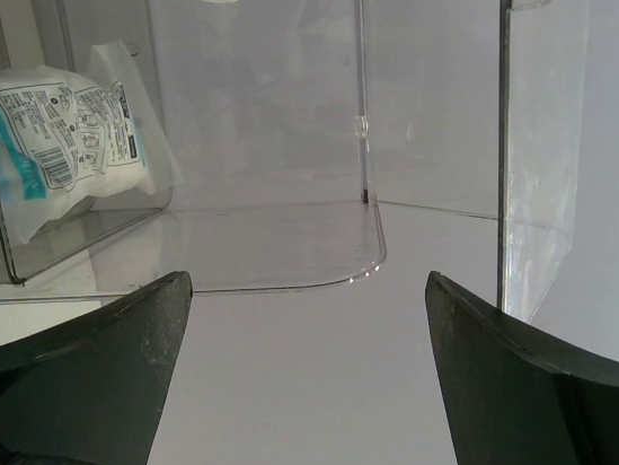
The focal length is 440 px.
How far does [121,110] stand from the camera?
28.8cm

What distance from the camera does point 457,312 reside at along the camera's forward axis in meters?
0.114

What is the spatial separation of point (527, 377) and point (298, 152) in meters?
0.274

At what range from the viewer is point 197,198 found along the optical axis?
351 mm

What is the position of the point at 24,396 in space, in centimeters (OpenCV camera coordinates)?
(-4.5, 2.6, 7.0)

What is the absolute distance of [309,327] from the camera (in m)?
0.545

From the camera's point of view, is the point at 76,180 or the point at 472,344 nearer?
the point at 472,344

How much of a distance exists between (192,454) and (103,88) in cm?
51.8

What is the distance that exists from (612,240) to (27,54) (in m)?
0.495

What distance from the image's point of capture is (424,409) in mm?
547

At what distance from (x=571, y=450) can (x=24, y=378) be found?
0.083 m

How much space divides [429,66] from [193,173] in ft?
0.638

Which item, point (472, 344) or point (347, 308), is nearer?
point (472, 344)

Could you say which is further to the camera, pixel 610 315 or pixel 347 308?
pixel 347 308

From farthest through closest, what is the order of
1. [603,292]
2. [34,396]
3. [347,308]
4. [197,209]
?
1. [347,308]
2. [603,292]
3. [197,209]
4. [34,396]

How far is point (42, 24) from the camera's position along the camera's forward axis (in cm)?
32.6

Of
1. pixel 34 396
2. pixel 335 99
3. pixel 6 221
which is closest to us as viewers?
pixel 34 396

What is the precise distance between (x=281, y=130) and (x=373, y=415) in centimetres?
40.0

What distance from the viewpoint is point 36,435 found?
0.240ft

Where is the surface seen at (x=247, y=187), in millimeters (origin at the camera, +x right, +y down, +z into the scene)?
(-48, -34, 344)

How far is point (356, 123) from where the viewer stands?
0.319m

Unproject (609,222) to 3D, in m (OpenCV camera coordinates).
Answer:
(0.263, -0.008, 0.374)

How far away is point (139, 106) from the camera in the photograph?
321 mm
